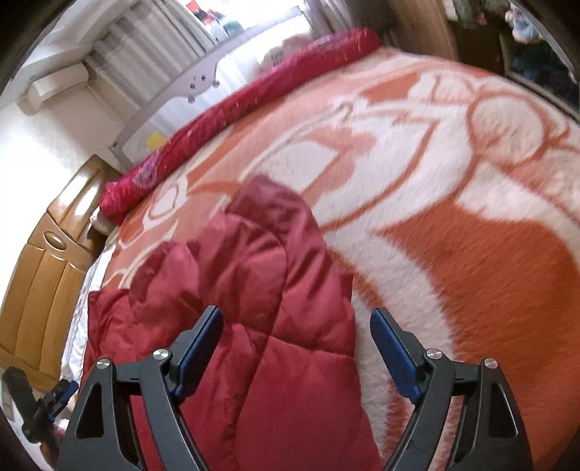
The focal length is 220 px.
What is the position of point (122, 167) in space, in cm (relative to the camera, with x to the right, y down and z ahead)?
(-148.3, -70.6, 141.4)

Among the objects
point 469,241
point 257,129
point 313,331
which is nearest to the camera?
point 313,331

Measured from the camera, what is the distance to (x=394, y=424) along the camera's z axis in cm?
11.5

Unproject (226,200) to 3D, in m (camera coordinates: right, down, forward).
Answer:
(-0.146, -0.106, 0.460)

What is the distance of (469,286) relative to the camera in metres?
0.140

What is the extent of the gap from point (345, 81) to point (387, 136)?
0.428 metres

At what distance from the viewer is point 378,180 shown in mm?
275

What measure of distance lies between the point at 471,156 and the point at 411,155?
91mm

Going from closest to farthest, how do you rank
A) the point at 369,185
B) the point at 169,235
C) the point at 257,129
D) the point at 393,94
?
the point at 369,185 < the point at 393,94 < the point at 169,235 < the point at 257,129

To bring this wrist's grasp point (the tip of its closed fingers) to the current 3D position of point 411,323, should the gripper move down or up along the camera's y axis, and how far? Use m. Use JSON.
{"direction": "down", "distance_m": 0.024}

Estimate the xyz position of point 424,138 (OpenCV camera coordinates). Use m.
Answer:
(0.201, -0.170, 0.270)

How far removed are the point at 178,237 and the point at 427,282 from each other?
515mm

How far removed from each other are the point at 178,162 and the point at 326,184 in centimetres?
90.6

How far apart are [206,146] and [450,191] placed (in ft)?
3.111

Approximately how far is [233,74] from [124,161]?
1.144 m

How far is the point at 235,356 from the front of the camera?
0.135 m

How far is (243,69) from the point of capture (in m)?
1.079

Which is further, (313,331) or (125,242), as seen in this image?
(125,242)

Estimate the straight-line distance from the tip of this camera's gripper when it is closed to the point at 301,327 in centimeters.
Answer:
1.3

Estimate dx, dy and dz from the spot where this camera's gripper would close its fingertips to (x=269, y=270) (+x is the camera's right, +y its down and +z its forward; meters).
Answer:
(-0.019, -0.021, 0.033)

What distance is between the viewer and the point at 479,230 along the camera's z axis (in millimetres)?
157

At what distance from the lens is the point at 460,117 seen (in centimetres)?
23.8

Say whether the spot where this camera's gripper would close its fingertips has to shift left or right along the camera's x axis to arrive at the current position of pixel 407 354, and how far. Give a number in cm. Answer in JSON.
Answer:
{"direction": "right", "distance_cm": 4.4}

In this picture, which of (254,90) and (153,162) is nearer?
(254,90)

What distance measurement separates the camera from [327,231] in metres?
0.273

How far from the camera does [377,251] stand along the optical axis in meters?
0.218

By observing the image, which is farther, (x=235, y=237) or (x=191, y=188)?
(x=191, y=188)
